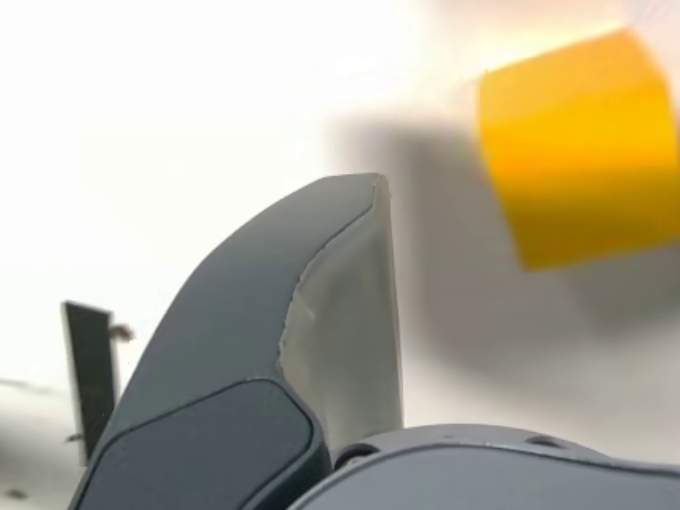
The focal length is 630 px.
the surface at (x=111, y=272) z-depth:
23.4 cm.
depth of the yellow cube at (x=581, y=147):
12.4 cm.
the surface at (x=200, y=83) range from camera:
18.4 cm.
depth of the surface at (x=461, y=18):
15.8 cm.
depth margin the surface at (x=394, y=192) over the surface at (x=588, y=15):
4.0 cm.
the surface at (x=421, y=398) z distance from camera:
24.0 cm.
dist the yellow cube at (x=581, y=147) to the surface at (x=200, y=83):
11.2 cm.
